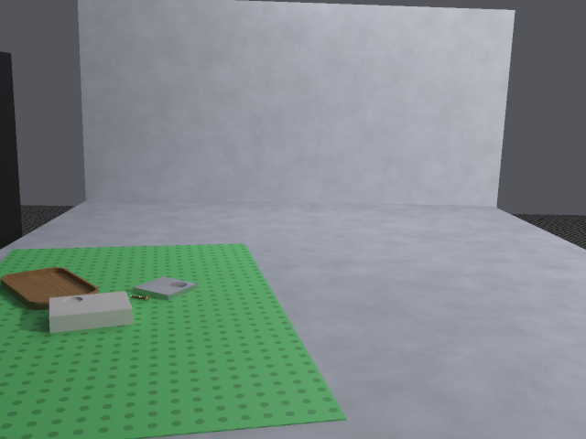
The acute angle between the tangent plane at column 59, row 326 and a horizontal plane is 90 degrees.
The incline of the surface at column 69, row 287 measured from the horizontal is 0 degrees.
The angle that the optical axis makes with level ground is 11 degrees.
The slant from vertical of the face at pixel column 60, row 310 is 90 degrees.
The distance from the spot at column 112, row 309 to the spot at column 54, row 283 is 203 mm.
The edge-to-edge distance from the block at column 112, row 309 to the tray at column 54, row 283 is 15 mm.
